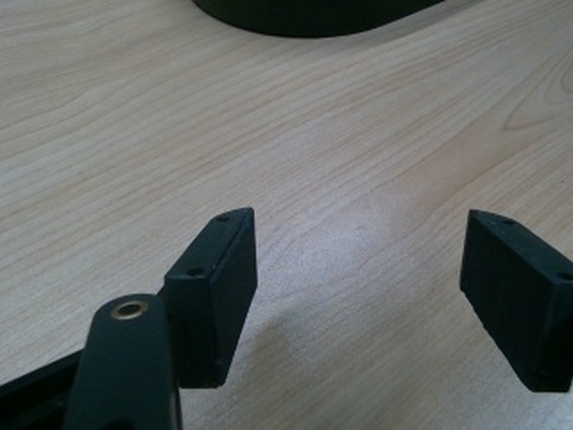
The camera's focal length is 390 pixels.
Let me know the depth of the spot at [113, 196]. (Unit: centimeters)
15.1 centimeters
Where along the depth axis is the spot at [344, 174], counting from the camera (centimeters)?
15.1 centimeters
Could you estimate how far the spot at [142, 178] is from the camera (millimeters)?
155 millimeters
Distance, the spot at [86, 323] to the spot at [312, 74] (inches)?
5.5 inches
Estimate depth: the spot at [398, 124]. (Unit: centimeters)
16.5 centimeters
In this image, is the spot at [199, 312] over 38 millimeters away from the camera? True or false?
true
